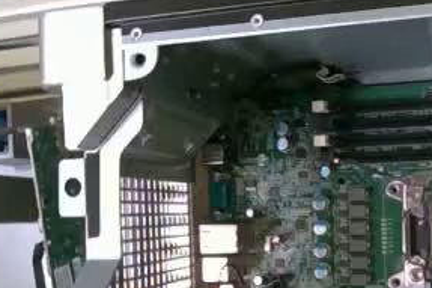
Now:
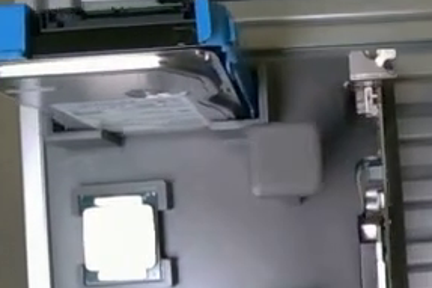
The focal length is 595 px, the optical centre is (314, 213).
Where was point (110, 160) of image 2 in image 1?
out of view
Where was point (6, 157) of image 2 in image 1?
hidden
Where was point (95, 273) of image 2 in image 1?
out of view
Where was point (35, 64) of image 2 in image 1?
out of view
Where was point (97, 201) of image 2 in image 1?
out of view
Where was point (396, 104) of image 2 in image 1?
hidden
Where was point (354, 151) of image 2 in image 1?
hidden
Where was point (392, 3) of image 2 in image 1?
hidden
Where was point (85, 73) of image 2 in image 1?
out of view
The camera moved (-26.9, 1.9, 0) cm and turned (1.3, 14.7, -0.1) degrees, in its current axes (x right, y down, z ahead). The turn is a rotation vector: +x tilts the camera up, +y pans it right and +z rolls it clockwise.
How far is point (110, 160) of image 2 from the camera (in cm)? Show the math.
In image 1: out of view, so can't triangulate
Estimated depth ≈ 36.4 cm
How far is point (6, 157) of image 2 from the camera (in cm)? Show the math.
In image 1: hidden, so can't triangulate
Estimated depth ≈ 121.7 cm
